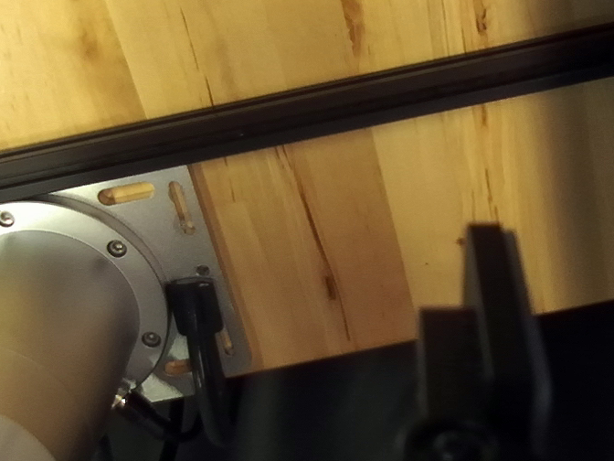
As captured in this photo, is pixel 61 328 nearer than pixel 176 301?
Yes

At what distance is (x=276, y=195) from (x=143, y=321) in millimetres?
97

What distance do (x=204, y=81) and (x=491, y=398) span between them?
38.6cm

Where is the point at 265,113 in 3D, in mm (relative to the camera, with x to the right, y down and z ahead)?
(-19, -56, 478)

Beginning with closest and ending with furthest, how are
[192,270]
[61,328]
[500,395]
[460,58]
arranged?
[500,395]
[61,328]
[460,58]
[192,270]

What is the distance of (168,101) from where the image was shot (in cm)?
48.1

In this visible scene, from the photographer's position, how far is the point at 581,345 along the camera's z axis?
80.2 centimetres

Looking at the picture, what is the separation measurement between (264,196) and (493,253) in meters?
0.373

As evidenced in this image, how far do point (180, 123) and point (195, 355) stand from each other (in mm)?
126

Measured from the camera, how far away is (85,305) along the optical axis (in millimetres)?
449

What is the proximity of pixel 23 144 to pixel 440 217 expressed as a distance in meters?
0.211

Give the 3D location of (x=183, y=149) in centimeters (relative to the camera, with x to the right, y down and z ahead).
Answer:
(-6.0, -4.0, 48.7)

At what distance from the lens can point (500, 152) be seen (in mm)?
484

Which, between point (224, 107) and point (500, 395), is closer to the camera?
point (500, 395)

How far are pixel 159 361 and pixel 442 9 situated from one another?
241 millimetres

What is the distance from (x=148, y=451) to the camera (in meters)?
0.600

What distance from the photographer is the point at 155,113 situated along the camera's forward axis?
484mm

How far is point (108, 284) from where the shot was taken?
0.474 meters

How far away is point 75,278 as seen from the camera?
459 millimetres

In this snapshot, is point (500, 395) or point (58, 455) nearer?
point (500, 395)

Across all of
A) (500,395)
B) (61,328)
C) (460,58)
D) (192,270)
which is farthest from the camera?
(192,270)

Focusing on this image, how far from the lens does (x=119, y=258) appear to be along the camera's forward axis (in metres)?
0.499

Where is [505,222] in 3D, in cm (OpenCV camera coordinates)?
(10.4, -0.4, 50.1)
